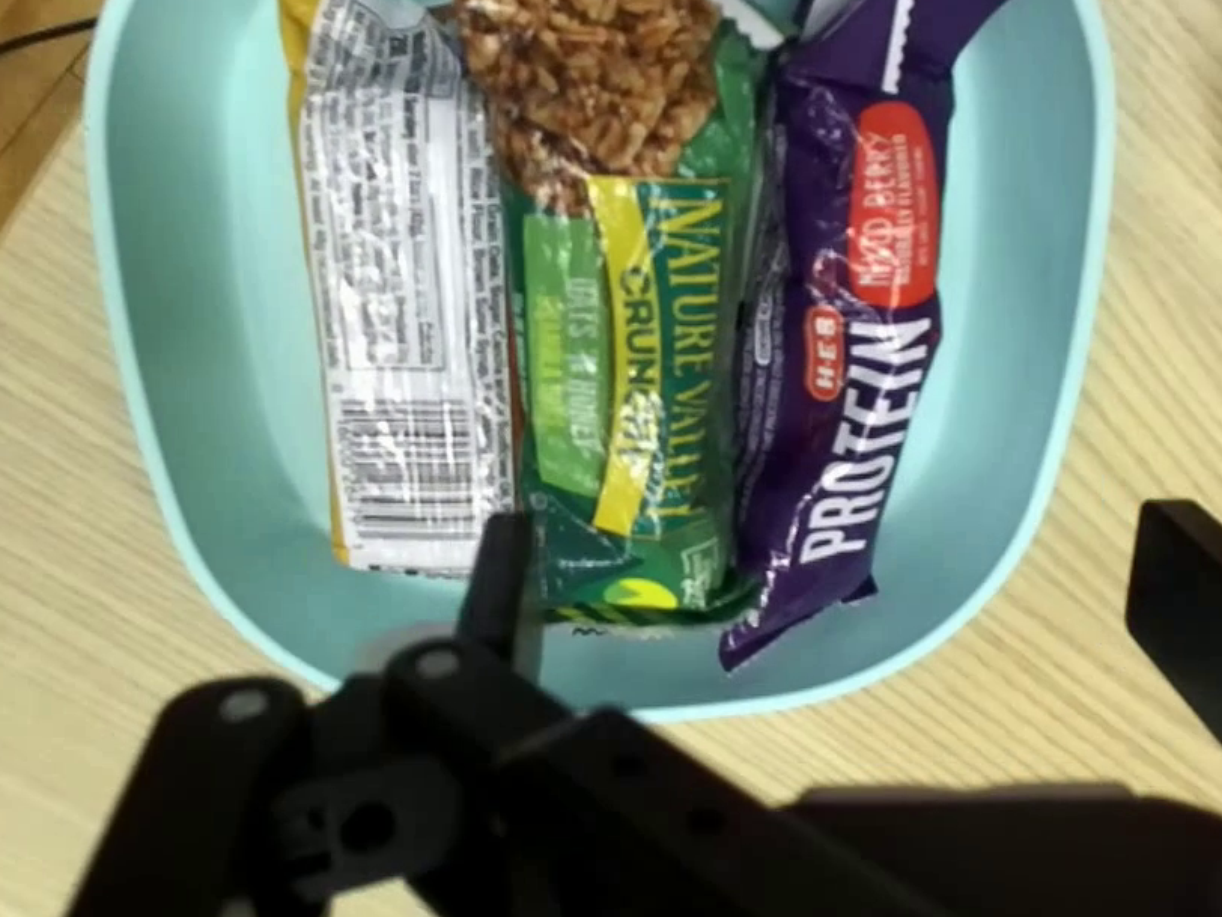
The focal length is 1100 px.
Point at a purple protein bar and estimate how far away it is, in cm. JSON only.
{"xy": [843, 322], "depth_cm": 20.9}
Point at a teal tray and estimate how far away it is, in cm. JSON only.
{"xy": [188, 146], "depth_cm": 21.3}
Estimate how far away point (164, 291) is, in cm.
21.6
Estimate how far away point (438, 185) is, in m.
0.197
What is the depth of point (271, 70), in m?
0.214
